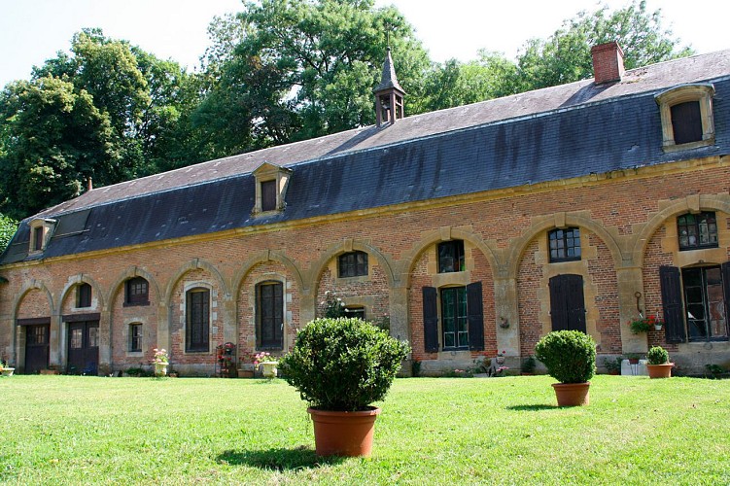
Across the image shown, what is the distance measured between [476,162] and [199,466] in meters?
14.2

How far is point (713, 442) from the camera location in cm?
679

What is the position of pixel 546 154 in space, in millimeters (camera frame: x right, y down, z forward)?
(4712, -2305, 18203)

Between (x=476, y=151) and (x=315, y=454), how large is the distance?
13945 mm

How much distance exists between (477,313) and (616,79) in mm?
7934

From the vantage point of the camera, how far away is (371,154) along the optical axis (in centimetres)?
2145

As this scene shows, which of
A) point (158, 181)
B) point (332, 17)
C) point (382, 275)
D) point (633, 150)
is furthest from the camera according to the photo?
point (332, 17)

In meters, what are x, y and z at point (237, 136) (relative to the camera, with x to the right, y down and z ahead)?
(-6.84, -5.72, 37.72)

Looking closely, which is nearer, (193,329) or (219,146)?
(193,329)

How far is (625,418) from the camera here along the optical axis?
28.1ft

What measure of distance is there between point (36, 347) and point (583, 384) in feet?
80.0

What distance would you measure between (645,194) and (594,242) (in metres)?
1.64

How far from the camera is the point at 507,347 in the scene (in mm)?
17766

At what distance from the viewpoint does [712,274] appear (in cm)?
1599

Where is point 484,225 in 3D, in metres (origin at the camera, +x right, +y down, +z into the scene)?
(3.14, -0.47, 18.45)

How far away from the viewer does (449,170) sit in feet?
64.1

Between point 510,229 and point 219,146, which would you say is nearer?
point 510,229

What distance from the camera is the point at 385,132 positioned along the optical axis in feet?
76.8

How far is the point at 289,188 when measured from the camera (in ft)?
74.3

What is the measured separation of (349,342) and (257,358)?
41.9 feet

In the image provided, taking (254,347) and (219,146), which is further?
(219,146)

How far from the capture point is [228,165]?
1052 inches

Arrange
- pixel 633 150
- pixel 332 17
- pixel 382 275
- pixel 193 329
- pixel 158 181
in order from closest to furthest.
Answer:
1. pixel 633 150
2. pixel 382 275
3. pixel 193 329
4. pixel 158 181
5. pixel 332 17
